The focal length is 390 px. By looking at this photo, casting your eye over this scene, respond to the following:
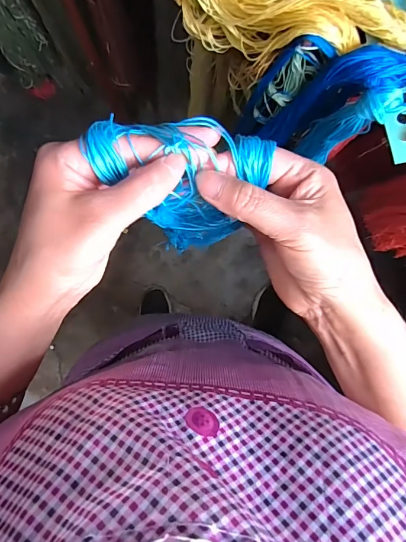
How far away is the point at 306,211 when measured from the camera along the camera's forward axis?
22.8cm

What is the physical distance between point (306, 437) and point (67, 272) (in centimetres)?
15.4

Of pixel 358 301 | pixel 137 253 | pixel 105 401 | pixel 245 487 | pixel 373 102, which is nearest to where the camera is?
pixel 245 487

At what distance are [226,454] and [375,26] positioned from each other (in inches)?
10.87

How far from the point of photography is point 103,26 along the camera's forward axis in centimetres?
55.0

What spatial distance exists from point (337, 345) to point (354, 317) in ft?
0.121

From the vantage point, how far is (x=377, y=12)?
25.1 cm

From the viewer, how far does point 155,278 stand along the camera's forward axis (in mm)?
1277

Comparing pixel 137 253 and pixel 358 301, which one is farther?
pixel 137 253

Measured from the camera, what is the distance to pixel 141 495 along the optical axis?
156mm

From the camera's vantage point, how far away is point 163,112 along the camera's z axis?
815mm

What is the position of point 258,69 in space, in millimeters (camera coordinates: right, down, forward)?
(45, -166, 313)

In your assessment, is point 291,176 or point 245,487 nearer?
point 245,487

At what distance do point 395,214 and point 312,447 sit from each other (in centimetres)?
52.2

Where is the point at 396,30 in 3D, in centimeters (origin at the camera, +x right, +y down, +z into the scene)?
(12.6, -15.8, 25.5)

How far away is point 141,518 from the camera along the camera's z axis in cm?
15.0

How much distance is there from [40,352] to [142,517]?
152 millimetres

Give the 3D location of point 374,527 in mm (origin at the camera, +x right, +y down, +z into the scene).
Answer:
(71, 107, 178)

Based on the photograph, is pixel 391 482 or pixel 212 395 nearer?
pixel 391 482

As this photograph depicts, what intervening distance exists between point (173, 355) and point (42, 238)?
13.2cm

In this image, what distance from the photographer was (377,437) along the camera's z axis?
218 millimetres

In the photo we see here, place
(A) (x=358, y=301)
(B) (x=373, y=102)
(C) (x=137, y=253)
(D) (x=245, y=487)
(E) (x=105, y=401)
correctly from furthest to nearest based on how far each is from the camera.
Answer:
(C) (x=137, y=253) → (B) (x=373, y=102) → (A) (x=358, y=301) → (E) (x=105, y=401) → (D) (x=245, y=487)

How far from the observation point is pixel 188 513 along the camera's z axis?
0.489 ft
